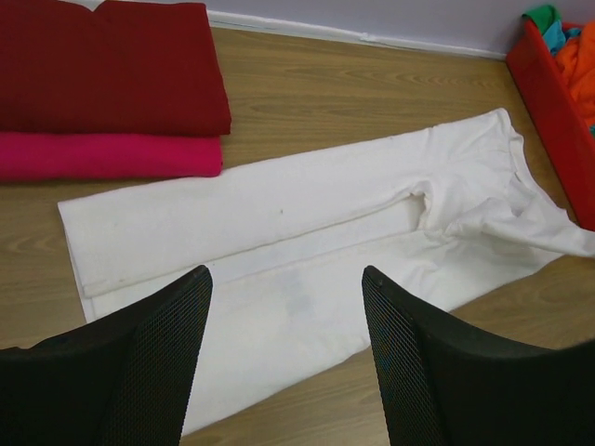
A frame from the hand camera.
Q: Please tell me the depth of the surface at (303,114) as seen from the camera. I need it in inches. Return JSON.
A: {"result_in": 20.1}
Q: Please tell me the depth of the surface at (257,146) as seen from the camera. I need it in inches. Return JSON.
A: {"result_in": 18.5}
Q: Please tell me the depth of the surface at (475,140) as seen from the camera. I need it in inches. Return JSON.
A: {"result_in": 22.7}
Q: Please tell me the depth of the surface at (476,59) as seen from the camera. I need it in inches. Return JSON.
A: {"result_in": 26.8}
